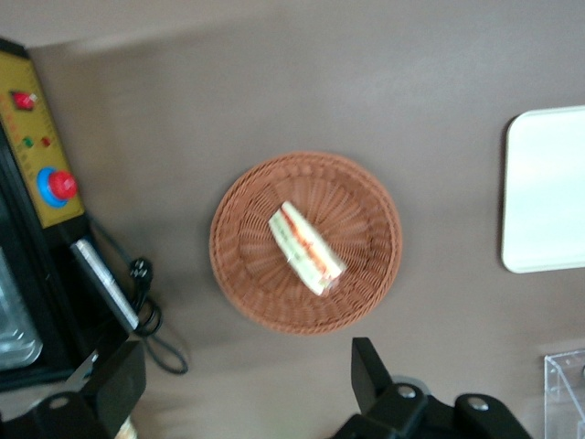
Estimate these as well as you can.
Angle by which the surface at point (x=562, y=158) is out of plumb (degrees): 90
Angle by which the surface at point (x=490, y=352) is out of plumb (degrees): 90
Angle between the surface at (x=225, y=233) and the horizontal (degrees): 55
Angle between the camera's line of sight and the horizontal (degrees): 77
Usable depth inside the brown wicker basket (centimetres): 4.2
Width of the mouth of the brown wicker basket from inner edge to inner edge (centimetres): 27.5
